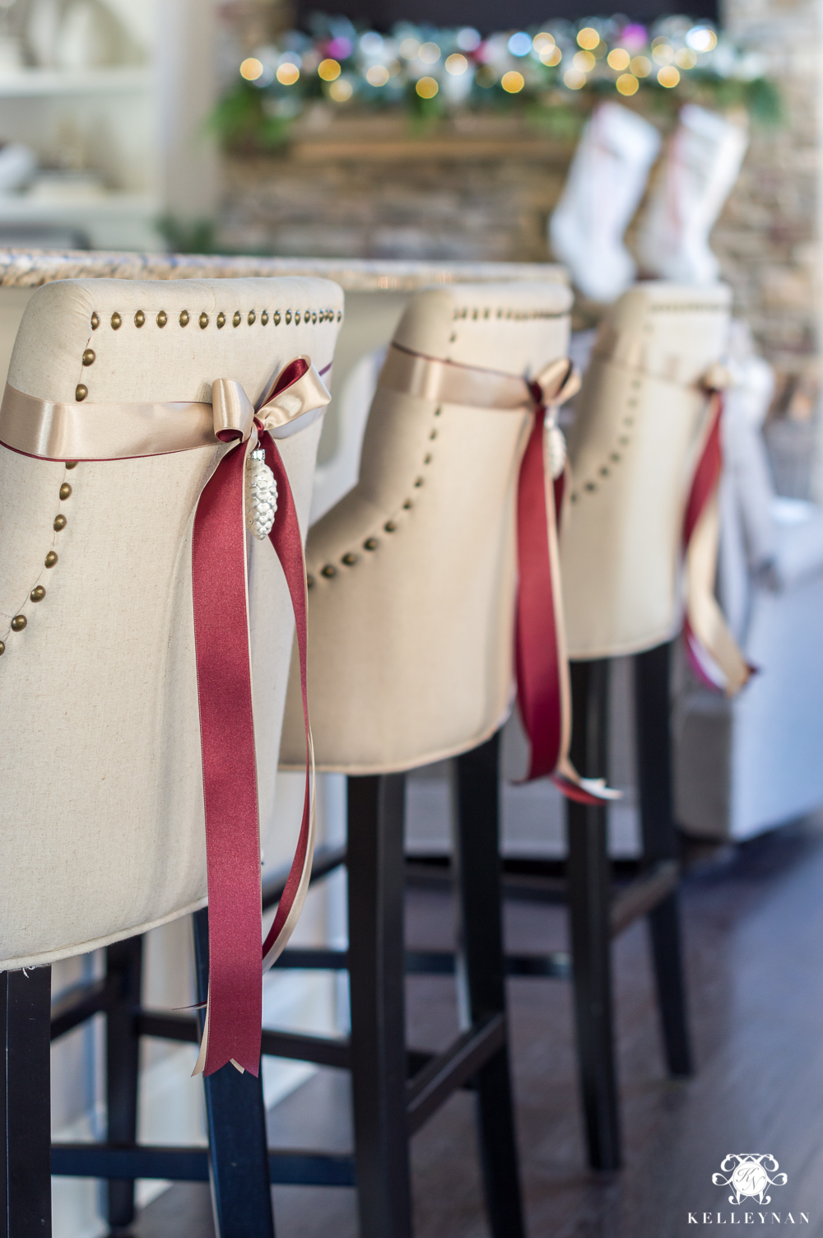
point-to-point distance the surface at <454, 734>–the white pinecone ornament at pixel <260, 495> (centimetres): 45
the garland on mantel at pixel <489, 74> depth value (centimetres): 494
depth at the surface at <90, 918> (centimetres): 173
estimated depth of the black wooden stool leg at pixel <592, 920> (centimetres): 253
